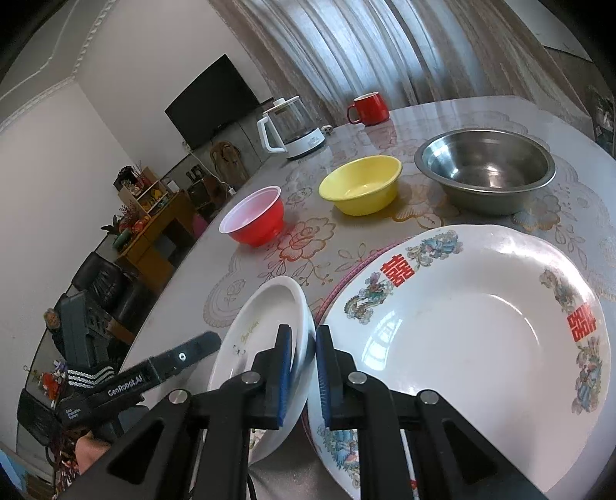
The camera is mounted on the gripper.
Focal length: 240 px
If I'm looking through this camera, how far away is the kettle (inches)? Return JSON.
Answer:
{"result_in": 22.5}
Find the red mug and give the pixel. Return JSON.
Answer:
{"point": [368, 109]}
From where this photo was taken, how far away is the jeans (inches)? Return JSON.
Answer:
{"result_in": null}
